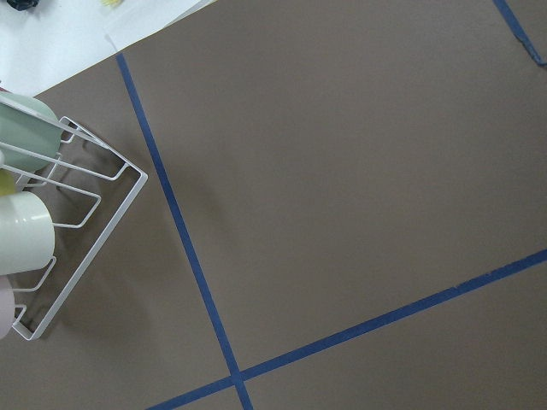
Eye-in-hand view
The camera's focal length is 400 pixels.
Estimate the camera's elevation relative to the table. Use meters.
0.413 m

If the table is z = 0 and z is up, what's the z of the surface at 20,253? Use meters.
0.111 m

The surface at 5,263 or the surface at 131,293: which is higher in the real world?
the surface at 5,263

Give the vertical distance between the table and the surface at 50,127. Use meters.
0.094 m

